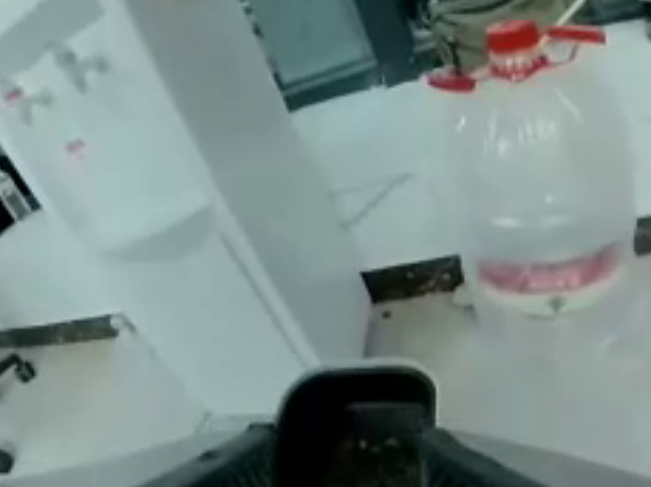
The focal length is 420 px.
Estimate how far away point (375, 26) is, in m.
0.871
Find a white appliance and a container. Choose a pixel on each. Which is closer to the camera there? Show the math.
White appliance: at (100, 43), depth ≈ 41.8 cm
Container: at (536, 159), depth ≈ 46.4 cm
Compare the depths: 41.8 < 46.4
Closer: white appliance
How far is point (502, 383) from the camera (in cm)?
65.2
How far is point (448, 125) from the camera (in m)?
0.542
